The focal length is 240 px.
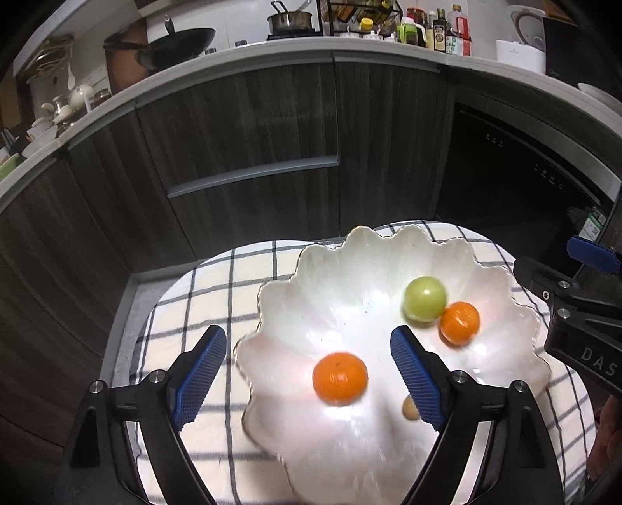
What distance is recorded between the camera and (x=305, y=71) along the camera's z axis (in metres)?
0.498

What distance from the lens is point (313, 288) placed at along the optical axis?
24.6 cm

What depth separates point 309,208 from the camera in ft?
2.742

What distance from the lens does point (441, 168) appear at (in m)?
0.738

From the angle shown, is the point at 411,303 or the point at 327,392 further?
the point at 411,303

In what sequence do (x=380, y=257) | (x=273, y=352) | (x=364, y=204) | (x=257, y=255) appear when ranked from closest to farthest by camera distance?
(x=273, y=352) → (x=380, y=257) → (x=257, y=255) → (x=364, y=204)

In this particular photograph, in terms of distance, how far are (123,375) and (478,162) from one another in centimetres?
145.6

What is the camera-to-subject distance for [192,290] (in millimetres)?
308

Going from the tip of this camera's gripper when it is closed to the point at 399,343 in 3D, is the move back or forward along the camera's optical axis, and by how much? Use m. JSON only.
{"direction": "back", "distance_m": 0.030}

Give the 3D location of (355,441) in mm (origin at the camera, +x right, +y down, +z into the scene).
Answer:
(41, 156, 164)

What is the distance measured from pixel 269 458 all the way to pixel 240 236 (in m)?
0.799

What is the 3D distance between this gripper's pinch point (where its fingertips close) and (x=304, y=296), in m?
0.109

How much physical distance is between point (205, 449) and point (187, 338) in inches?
5.35

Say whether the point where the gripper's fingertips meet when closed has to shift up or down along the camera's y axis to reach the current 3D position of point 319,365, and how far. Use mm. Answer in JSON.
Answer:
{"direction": "down", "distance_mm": 50}

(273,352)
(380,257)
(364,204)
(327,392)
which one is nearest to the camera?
(327,392)

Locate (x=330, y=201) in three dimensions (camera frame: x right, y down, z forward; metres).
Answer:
(0.078, -0.222, 0.824)

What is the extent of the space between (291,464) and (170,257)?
0.970 metres

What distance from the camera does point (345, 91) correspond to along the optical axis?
55.1 cm

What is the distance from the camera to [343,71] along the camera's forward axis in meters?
0.503

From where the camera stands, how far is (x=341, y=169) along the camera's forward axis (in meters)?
0.738

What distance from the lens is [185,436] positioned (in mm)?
172

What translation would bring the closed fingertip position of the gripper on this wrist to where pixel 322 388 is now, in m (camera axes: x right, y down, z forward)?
(0.011, 0.064, 0.041)

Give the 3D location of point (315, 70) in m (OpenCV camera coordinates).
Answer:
(0.020, -0.533, 0.496)

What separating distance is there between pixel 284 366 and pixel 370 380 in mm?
84

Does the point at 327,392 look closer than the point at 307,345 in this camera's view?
Yes

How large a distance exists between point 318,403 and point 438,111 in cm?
86.8

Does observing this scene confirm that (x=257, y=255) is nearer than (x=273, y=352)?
No
